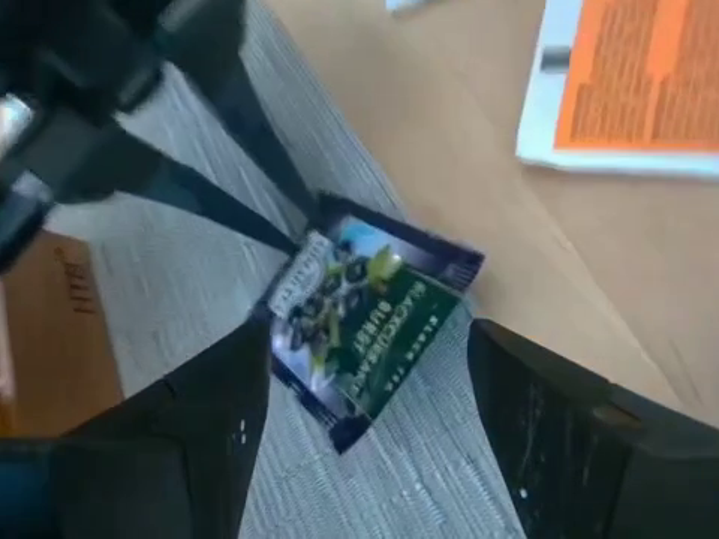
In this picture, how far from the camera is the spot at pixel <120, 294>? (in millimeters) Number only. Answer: 239
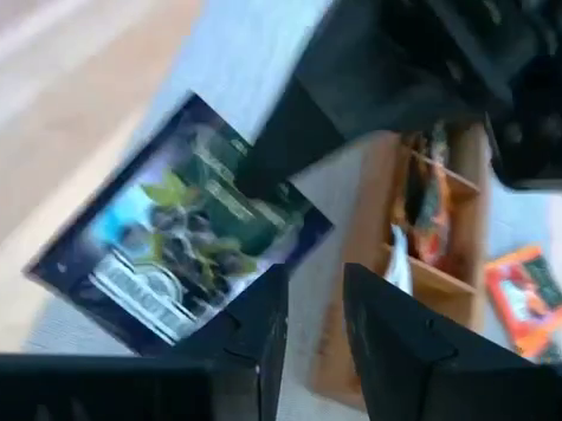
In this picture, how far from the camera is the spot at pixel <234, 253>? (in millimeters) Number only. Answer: 142
